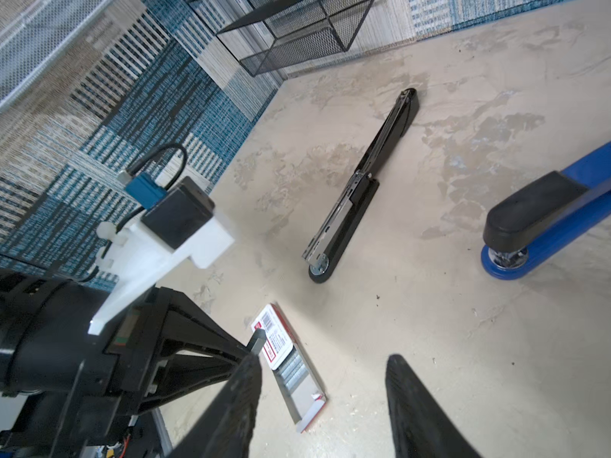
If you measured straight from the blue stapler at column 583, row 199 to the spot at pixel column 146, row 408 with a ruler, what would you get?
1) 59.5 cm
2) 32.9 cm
2

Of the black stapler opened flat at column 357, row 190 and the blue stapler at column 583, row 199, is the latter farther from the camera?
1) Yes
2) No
2

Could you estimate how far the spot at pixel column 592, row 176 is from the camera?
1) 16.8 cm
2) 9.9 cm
1

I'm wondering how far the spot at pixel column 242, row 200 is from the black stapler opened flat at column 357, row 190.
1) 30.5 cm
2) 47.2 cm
1

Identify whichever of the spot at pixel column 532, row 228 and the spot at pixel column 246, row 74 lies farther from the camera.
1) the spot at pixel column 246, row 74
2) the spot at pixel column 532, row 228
1

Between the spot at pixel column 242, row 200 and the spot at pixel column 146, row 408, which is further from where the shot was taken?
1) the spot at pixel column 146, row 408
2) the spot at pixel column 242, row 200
2

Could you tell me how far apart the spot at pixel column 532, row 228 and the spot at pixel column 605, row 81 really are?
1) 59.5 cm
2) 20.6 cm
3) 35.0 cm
2

